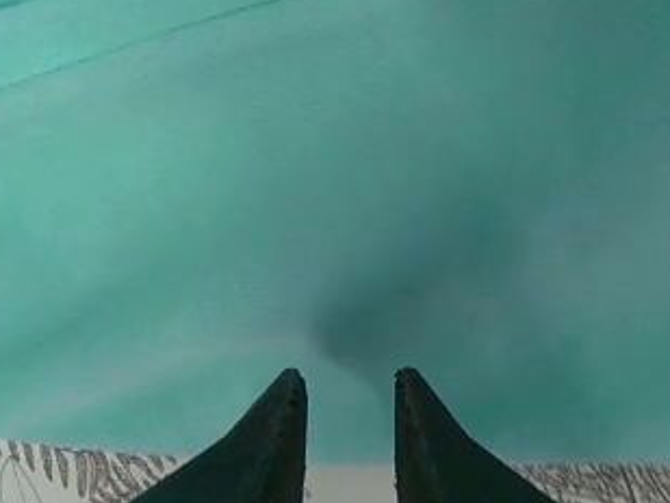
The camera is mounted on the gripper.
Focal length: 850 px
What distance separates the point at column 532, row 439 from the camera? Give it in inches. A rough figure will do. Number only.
6
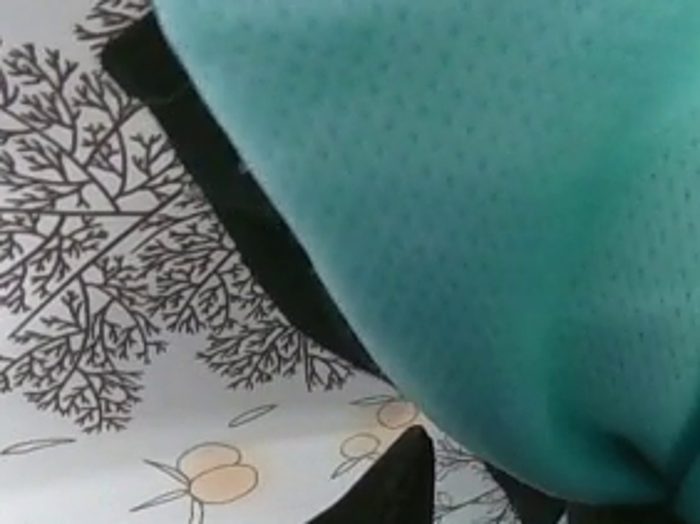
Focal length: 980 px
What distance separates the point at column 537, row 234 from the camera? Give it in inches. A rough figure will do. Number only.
4
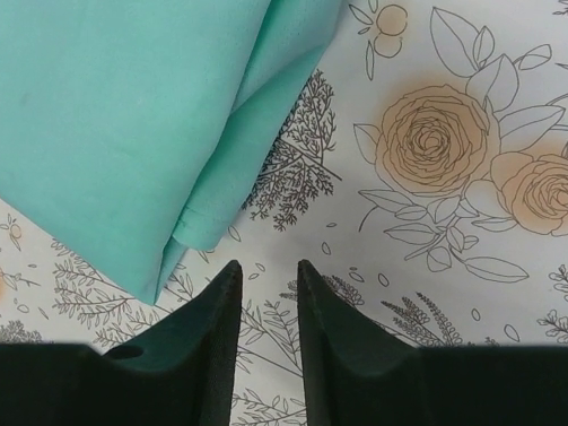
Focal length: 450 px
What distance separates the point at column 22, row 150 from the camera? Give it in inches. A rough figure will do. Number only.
8
